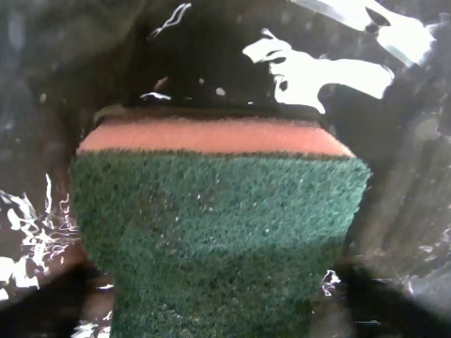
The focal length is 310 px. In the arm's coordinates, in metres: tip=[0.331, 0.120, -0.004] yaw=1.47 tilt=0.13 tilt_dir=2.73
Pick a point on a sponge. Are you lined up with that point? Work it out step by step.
Sponge: at (216, 234)
Going straight down, the gripper lands at: (213, 277)
Error right in the picture ≈ -0.001 m
Error up in the picture ≈ 0.027 m
Picture right, in the arm's axes = (cos(yaw), sin(yaw)) = (cos(1.47), sin(1.47)) = (0.101, 0.995)
Picture up, in the arm's axes = (-sin(yaw), cos(yaw)) = (-0.995, 0.101)
Move = error right × picture right + error up × picture up = -0.001 × (0.101, 0.995) + 0.027 × (-0.995, 0.101) = (-0.027, 0.002) m
New position = tip + move = (0.331, 0.120) + (-0.027, 0.002) = (0.304, 0.122) m
Distance to move = √((-0.027)² + 0.002²) = 0.027 m
Lined up (within 0.02 m)? 0.027 ≥ 0.02, so no
